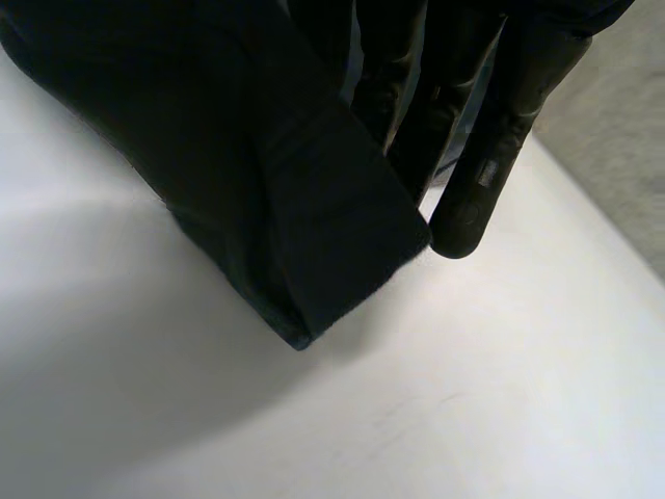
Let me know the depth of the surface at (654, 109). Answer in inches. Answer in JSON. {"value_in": 20.2}
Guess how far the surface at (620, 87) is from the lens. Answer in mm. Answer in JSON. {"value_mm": 532}
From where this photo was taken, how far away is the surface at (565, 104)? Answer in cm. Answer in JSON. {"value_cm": 57.8}
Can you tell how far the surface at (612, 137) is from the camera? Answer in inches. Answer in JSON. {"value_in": 21.5}
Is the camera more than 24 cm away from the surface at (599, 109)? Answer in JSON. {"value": true}
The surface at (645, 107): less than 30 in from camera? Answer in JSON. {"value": true}
